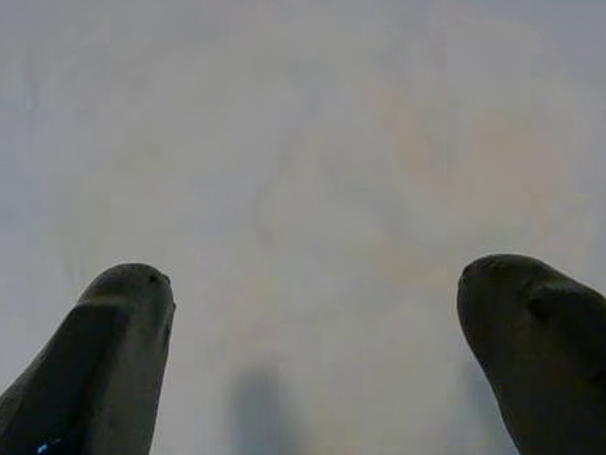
Checking: how far is the point at x=341, y=3 from my camera right now?
A) 48.5 inches
B) 10.7 inches
C) 22.8 inches
D) 103.4 inches
B)

Not the pixel distance, the real one: how far is the point at x=341, y=3 from the point at x=468, y=304?
A) 8.3 inches
B) 14.5 inches
A)

How big is the depth gap between the point at x=147, y=147 and the point at x=468, y=304?
A) 5.1 inches
B) 2.5 inches
A)

The point at x=443, y=145 from the point at x=281, y=320, distance?
A) 2.1 inches
B) 3.6 inches
B)

which of the point at x=443, y=145 and the point at x=281, y=320 does the camera see from farther away
A) the point at x=443, y=145
B) the point at x=281, y=320
A)

I'm wondering how far the point at x=335, y=313 is from the point at x=147, y=147.
A) 2.3 inches
B) 4.6 inches
B)

